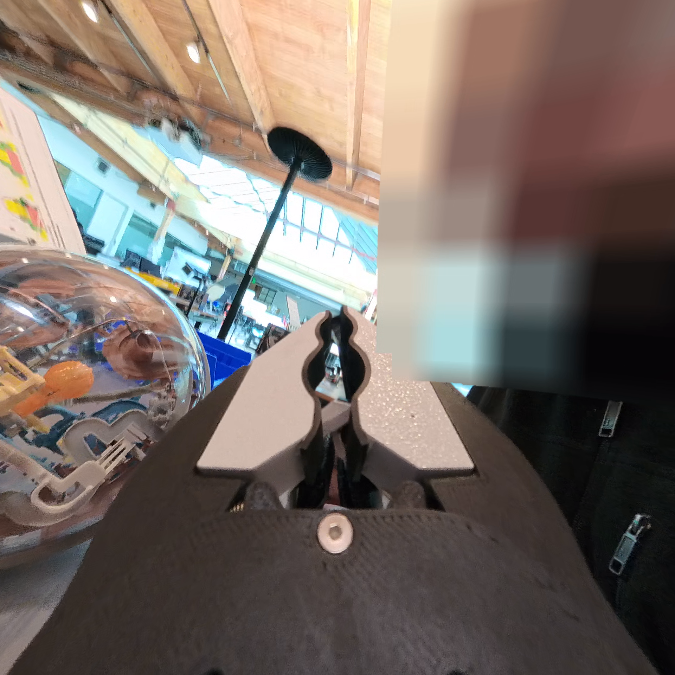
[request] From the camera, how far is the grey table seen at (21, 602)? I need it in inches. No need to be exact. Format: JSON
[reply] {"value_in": 7}
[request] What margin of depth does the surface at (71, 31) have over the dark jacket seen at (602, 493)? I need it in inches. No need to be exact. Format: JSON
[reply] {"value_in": 132}
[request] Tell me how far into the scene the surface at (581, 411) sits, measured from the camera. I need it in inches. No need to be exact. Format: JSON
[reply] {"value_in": 8}
